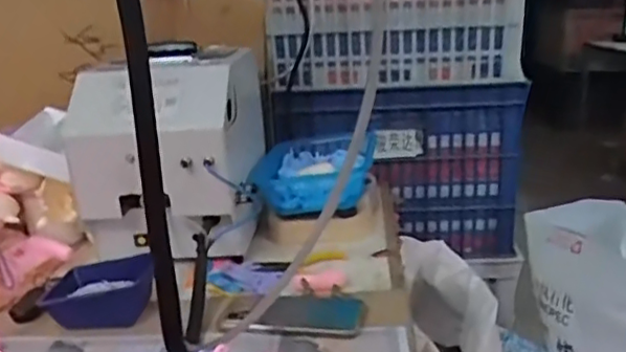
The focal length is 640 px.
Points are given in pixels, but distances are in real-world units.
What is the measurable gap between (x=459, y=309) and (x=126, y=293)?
74.2 cm

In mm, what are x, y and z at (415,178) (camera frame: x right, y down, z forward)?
(223, 6, 1406)

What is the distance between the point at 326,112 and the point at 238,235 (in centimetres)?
44.7

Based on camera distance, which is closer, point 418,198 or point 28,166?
point 28,166

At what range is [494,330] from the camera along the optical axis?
3.795 ft

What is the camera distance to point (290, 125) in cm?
126.5

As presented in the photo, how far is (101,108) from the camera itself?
825mm

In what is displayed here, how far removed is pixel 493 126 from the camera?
134.2 centimetres

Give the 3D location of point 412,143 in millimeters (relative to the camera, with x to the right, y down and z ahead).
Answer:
(213, -70, 1369)

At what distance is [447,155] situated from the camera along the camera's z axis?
4.482 feet

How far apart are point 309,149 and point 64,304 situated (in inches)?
20.21

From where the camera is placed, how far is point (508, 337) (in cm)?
122.4

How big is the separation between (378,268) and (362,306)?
0.10 m

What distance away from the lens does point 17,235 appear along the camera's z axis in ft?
3.26

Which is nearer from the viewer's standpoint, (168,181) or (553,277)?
(168,181)

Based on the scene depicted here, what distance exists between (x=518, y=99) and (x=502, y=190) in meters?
0.22

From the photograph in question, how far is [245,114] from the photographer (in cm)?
96.9

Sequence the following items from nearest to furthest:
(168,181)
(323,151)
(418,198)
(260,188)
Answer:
(168,181), (260,188), (323,151), (418,198)

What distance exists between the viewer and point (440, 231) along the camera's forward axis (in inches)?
57.43

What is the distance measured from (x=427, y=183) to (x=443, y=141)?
0.10 meters

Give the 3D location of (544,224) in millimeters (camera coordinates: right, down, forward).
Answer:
(411, 86, 1135)

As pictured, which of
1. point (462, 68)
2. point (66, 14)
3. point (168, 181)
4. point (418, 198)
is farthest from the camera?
point (418, 198)

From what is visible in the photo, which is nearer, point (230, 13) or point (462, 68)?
point (230, 13)
